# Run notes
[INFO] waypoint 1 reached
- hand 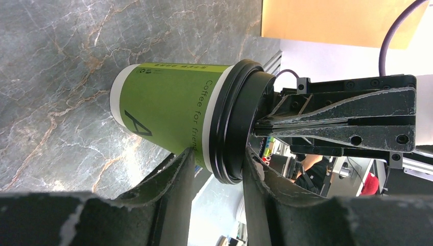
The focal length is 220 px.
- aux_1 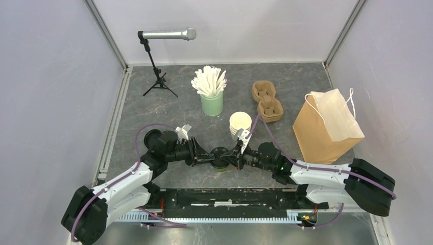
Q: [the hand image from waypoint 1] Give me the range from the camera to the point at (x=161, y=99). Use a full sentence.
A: Along the camera's viewing axis, the point at (x=161, y=99) is 14.6 cm out.
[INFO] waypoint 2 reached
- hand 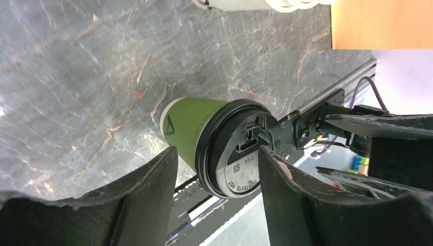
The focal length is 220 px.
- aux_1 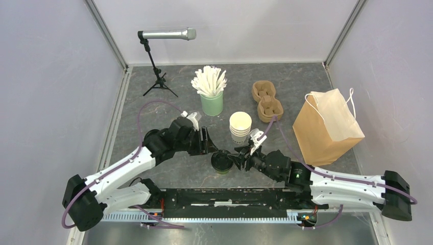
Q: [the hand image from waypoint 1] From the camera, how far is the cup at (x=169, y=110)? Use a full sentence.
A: Relative to the camera, the cup at (x=169, y=110) sits at a depth of 14.2 cm.
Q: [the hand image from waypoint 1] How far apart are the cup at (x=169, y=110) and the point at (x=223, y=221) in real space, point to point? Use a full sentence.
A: Measured in 3D, the distance from the cup at (x=169, y=110) to the point at (x=223, y=221) is 51.5 cm.
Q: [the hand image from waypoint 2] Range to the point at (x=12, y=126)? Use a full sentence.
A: The point at (x=12, y=126) is at a depth of 17.7 cm.
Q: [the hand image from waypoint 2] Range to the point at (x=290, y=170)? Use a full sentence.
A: The distance from the camera to the point at (x=290, y=170) is 10.0 cm.
